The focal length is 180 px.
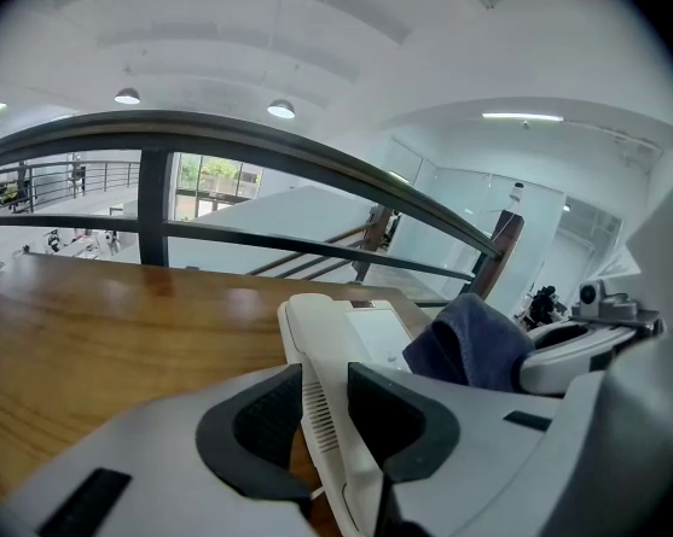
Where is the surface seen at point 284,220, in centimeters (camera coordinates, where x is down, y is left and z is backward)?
(-56.2, 59.2, -201.9)

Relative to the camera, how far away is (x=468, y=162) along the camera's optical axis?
3.536 metres

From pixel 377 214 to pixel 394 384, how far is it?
2.629 meters

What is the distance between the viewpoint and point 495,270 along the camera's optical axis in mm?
1144

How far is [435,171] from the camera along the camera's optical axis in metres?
4.444

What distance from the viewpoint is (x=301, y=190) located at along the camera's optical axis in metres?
2.002

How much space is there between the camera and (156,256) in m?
0.319

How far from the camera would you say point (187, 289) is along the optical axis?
245 millimetres

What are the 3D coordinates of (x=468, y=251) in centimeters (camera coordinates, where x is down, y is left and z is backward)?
(-39.4, -286.8, -353.2)

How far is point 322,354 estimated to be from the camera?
5.10 inches

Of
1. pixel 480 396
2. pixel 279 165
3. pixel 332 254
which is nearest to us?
pixel 480 396

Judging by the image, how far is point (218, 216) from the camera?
5.625 ft

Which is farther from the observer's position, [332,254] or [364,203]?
[364,203]

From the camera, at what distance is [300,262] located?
7.394ft

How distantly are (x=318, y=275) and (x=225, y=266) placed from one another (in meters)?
1.167

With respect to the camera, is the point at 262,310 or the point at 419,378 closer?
the point at 419,378

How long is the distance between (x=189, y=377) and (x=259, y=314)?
5.25 inches

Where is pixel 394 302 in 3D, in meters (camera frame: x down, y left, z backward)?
(0.086, -0.150, -0.456)

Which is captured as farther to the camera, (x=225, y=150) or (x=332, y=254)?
(x=332, y=254)

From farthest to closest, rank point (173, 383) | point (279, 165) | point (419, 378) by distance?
point (279, 165), point (173, 383), point (419, 378)

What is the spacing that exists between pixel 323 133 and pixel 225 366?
210.94 inches

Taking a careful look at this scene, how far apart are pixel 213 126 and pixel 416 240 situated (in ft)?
16.255

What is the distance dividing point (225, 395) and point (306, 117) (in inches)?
224.38
